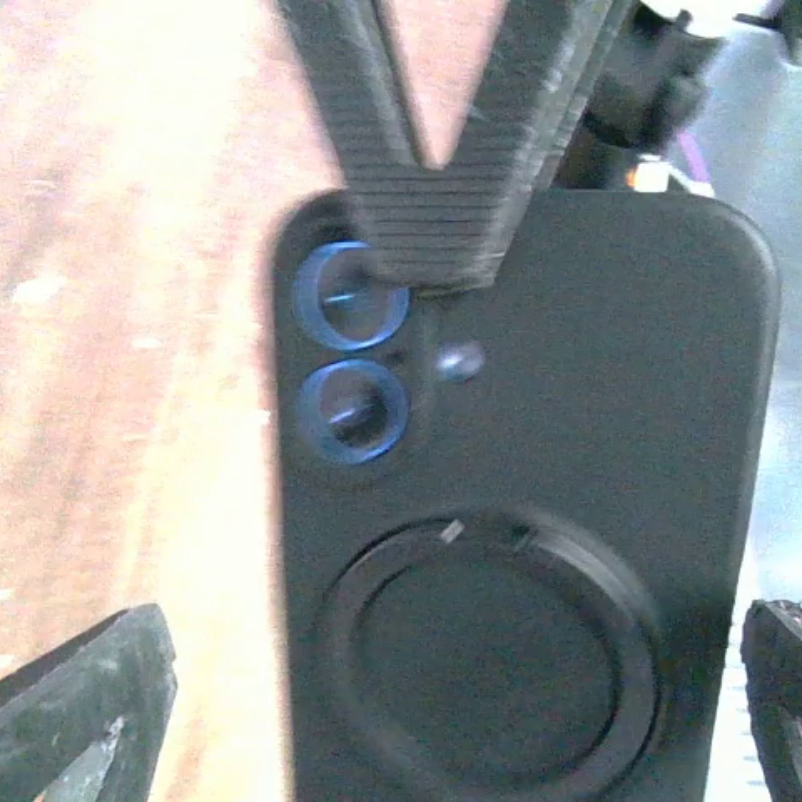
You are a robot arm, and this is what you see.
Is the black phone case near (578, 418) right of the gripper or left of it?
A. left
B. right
B
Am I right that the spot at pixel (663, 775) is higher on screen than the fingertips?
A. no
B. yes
A
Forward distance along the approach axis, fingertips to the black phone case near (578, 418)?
1.0 cm.
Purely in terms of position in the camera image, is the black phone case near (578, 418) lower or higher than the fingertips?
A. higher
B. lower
A
